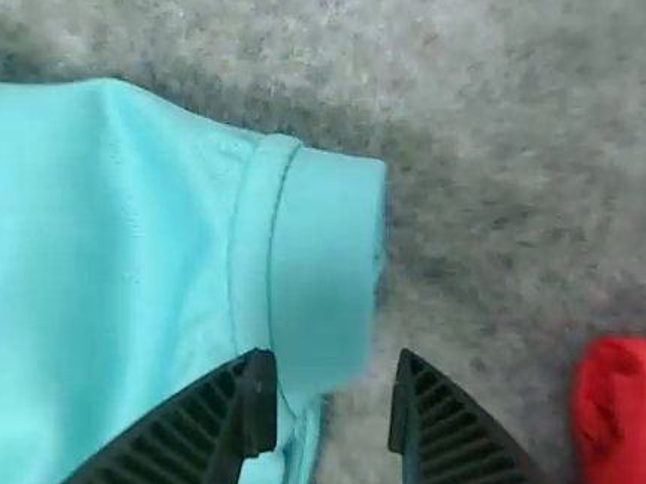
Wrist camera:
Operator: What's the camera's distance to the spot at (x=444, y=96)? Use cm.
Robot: The spot at (x=444, y=96) appears at a camera distance of 17.5 centimeters.
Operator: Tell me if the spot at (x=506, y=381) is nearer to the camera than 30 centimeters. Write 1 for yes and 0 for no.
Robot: 1
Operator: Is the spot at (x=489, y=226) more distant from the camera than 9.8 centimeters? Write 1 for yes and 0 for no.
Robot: 1
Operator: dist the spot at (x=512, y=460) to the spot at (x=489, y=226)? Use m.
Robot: Taking depth into account, the spot at (x=512, y=460) and the spot at (x=489, y=226) are 0.089 meters apart.
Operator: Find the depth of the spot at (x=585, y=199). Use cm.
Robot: Along the camera's viewing axis, the spot at (x=585, y=199) is 18.0 centimeters out.
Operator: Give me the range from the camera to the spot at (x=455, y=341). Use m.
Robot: The z-distance from the camera to the spot at (x=455, y=341) is 0.177 meters.
